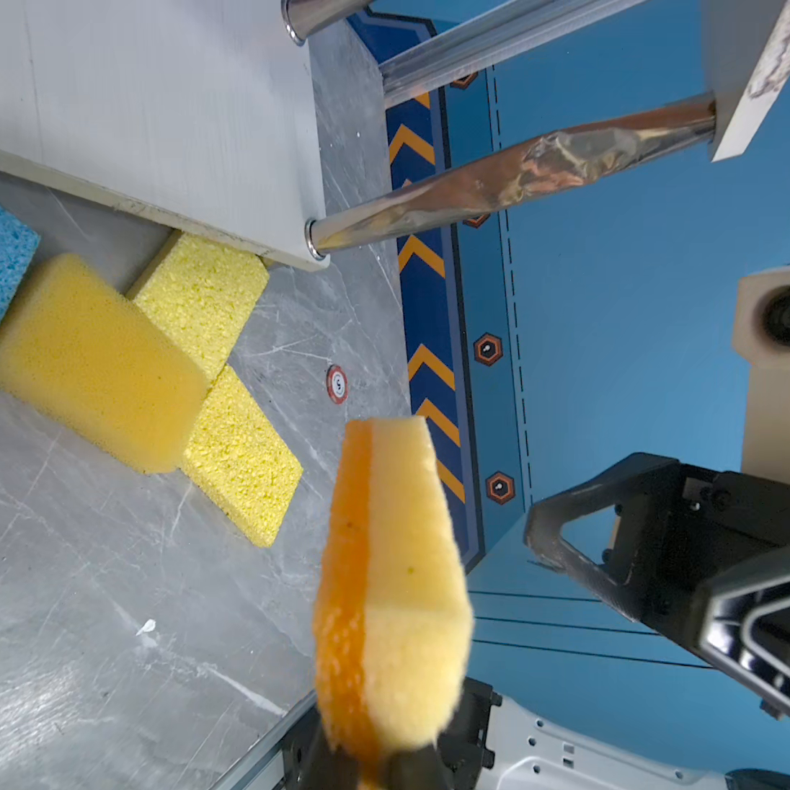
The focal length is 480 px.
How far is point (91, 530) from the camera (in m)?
0.278
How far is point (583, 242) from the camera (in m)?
0.669
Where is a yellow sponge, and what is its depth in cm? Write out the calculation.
Location: (80, 355)
Opposite edges: (68, 425), (139, 310)
Size in pixels = √((139 - 68)² + (425 - 310)²) = 135 px
True size ≈ 7.2 cm
Depth = focal length · true size / size in pixels = 480 · 7.2 / 135 = 25.6 cm
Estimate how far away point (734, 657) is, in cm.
12.4
